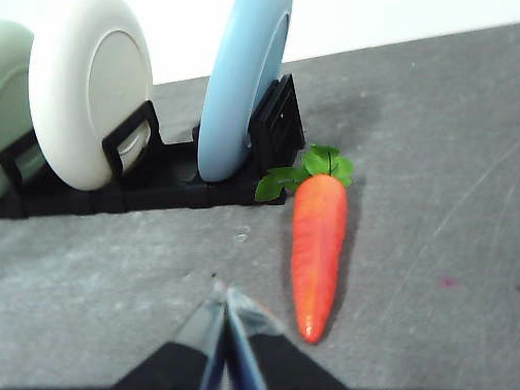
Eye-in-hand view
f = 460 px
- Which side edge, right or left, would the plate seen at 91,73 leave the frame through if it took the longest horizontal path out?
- right
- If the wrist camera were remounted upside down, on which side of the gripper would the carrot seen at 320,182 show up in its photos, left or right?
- left
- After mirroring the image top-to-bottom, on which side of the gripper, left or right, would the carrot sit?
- right
